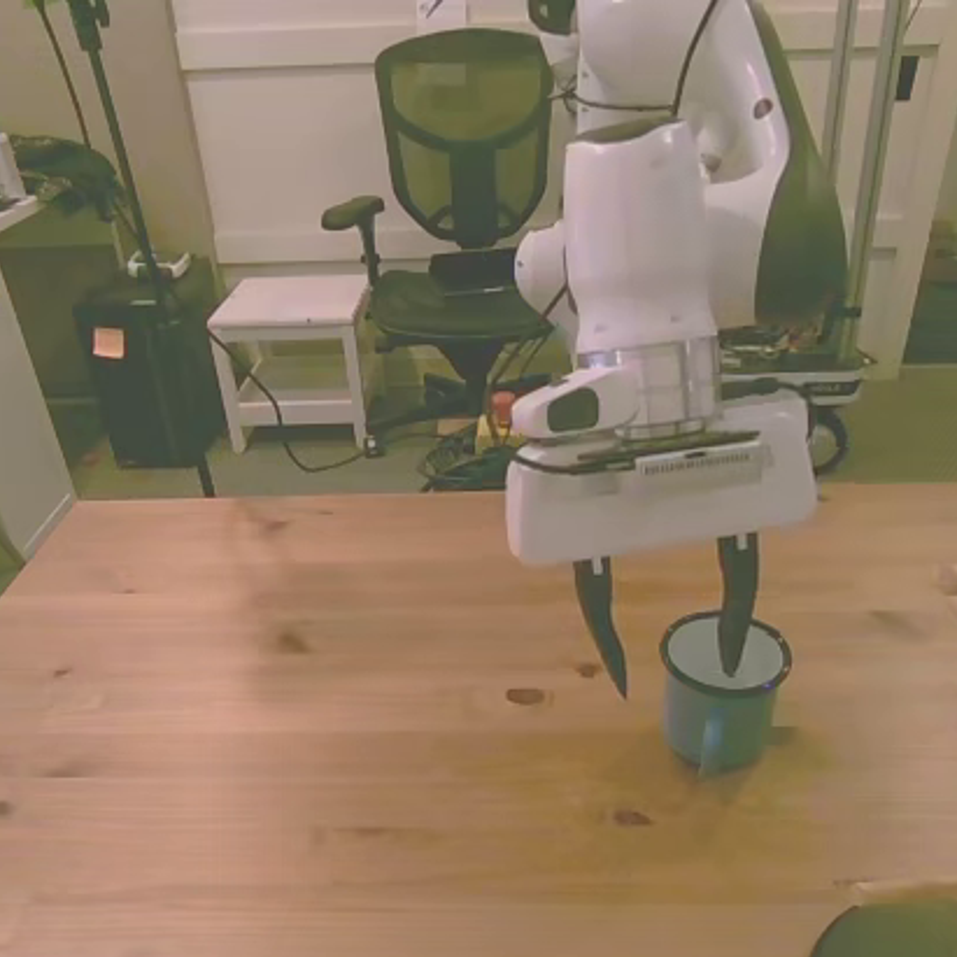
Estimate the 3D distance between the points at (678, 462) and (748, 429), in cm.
4.8
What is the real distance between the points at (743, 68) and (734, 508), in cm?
31.4
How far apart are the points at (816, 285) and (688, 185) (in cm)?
11.9
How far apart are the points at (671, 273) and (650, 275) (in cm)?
1.2
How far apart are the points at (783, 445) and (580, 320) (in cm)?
15.2
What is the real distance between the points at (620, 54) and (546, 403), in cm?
32.7
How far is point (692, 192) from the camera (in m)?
0.52
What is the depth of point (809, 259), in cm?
57.0
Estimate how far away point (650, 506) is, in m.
0.57
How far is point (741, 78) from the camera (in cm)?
64.0
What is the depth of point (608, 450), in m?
0.56
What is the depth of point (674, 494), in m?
0.58
